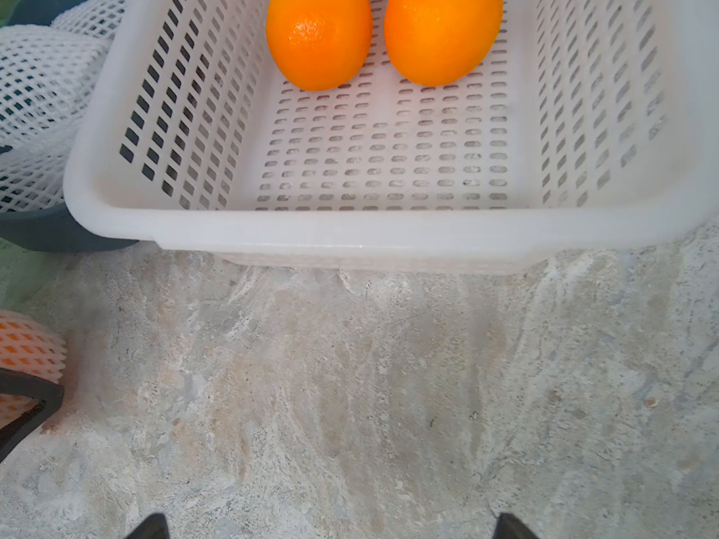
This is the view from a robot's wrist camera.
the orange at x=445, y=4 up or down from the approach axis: Up
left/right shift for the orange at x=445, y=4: Right 0.071m
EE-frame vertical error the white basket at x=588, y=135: Up 0.078m
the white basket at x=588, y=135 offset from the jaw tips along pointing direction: 0.141m
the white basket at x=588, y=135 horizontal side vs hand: Right
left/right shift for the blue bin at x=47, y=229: Left 0.195m
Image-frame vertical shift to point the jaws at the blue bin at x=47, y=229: Up
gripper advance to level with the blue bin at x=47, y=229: 0.196m
